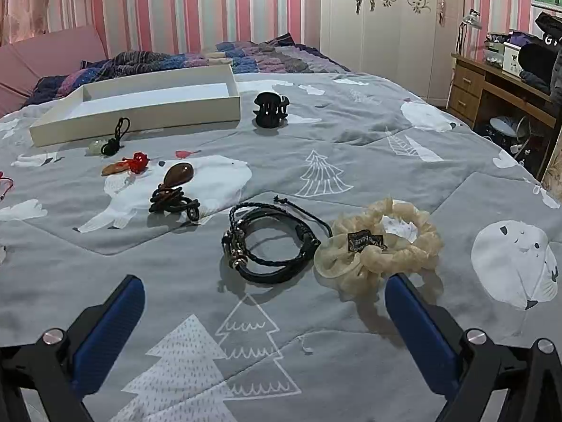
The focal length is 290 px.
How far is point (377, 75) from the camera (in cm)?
246.8
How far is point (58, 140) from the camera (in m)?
0.347
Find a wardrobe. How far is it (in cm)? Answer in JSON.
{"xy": [384, 13], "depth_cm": 213.2}
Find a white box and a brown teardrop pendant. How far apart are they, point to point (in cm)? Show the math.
White box: pixel (179, 108), depth ~ 36.1 cm
Brown teardrop pendant: pixel (179, 174), depth ~ 26.4 cm
Difference in the image plane ~ 9.8 cm
Depth difference = 36.1 - 26.4 = 9.7 cm
Straight-line distance = sqrt(difference in the image plane**2 + depth difference**2) = sqrt(9.8**2 + 9.7**2) = 13.8 cm
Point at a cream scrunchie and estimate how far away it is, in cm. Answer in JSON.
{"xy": [358, 272], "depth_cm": 16.3}
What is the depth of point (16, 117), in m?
0.498
